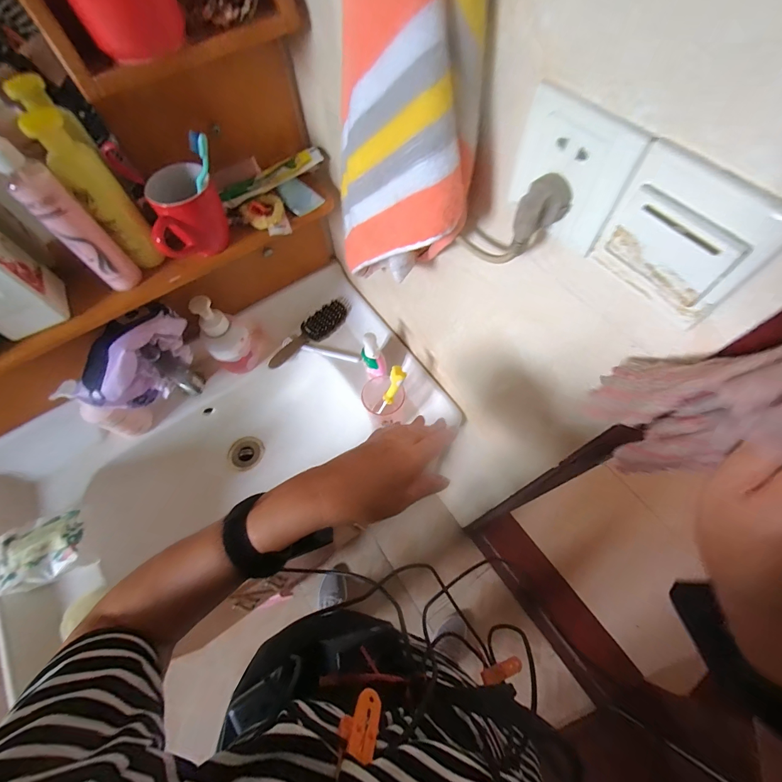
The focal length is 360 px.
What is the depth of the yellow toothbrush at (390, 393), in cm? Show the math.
Opposite edges: (396, 365), (380, 414)
Physical span across the view ≈ 9.2 cm
Span in pixels = √((396 − 380)² + (414 − 365)²) = 52 px
Distance from the camera = focal length × physical span / span in pixels = 360 × 9.2 / 52 = 63.7 cm
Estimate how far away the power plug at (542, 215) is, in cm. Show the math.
Opposite edges: (510, 245), (572, 190)
Physical span across the view ≈ 6.2 cm
Span in pixels = √((572 − 510)² + (245 − 190)²) = 83 px
Distance from the camera = focal length × physical span / span in pixels = 360 × 6.2 / 83 = 26.9 cm
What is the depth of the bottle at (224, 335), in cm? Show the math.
Opposite edges: (190, 299), (254, 367)
Physical span across the view ≈ 18.2 cm
Span in pixels = √((254 − 190)² + (367 − 299)²) = 93 px
Distance from the camera = focal length × physical span / span in pixels = 360 × 18.2 / 93 = 70.5 cm
